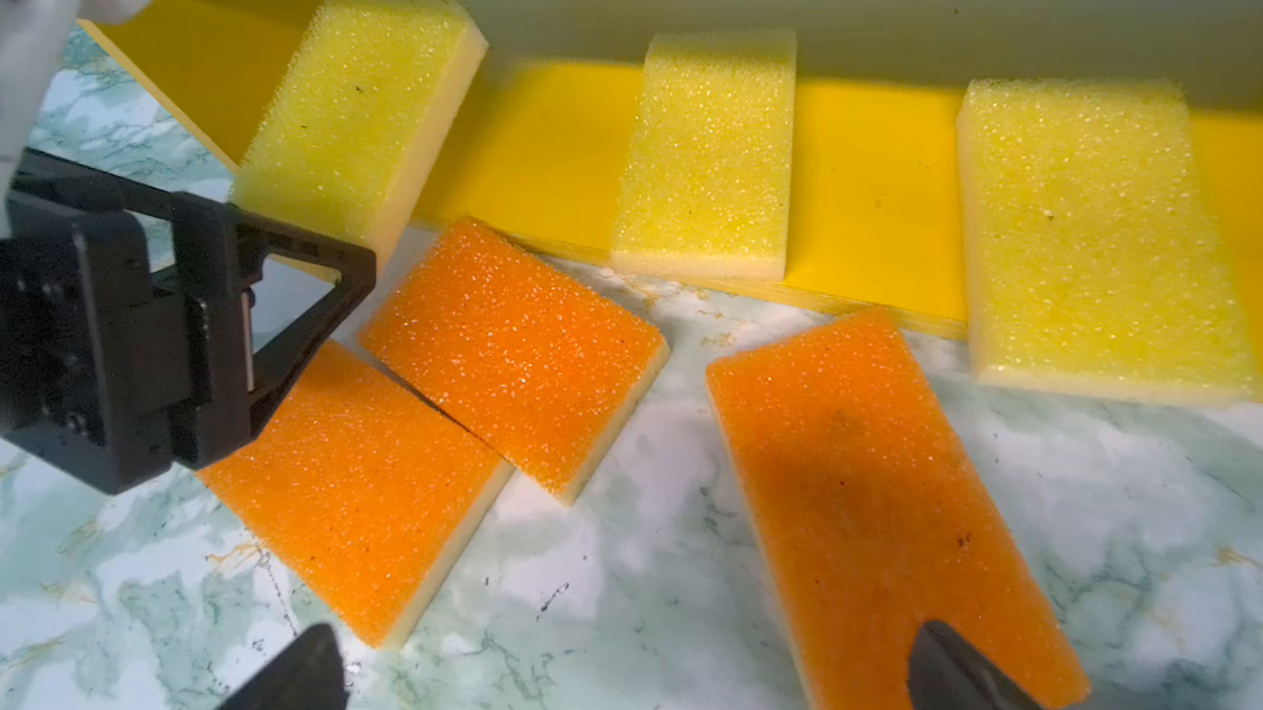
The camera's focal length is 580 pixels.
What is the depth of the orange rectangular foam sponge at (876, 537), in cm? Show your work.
True size: about 6.9 cm
Edge pixels: (769, 573), (991, 499)
Apparent size = sqrt((991 - 769)^2 + (573 - 499)^2) = 234 px
Distance = focal length * true size / apparent size = 580 * 6.9 / 234 = 17.1 cm
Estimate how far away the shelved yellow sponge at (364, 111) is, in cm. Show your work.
True size: about 7.4 cm
Edge pixels: (285, 75), (440, 146)
Apparent size = sqrt((440 - 285)^2 + (146 - 75)^2) = 170 px
Distance = focal length * true size / apparent size = 580 * 7.4 / 170 = 25.2 cm
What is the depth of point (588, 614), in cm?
20.2
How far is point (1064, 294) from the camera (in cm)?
19.1
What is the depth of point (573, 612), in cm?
20.3
